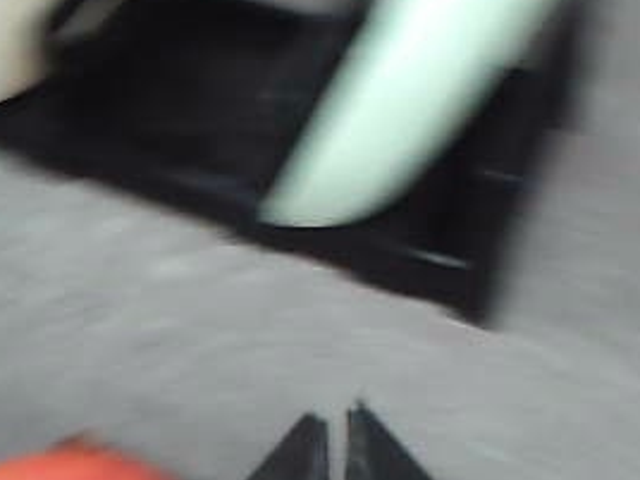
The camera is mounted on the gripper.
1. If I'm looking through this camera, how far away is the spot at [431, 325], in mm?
380
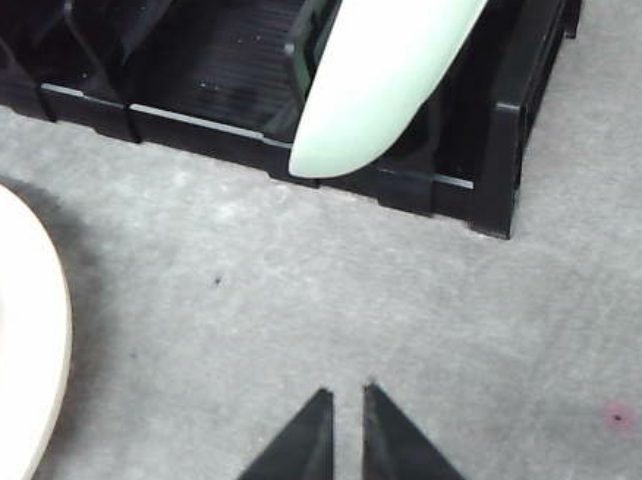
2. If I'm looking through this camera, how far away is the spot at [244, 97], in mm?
309
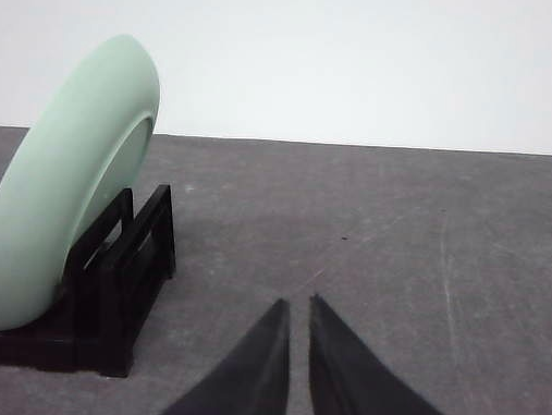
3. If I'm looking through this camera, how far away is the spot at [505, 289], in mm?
403
